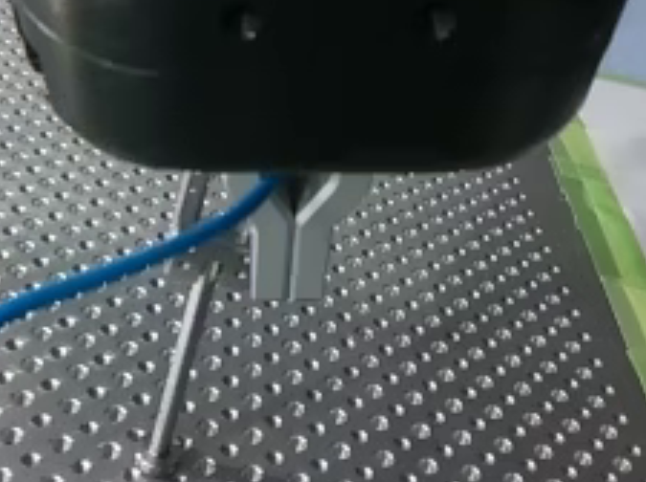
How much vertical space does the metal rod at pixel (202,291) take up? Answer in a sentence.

The metal rod at pixel (202,291) rises 10.1 cm from the table.

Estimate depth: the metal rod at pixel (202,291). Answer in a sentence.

The distance between the camera and the metal rod at pixel (202,291) comes out to 30.0 cm.

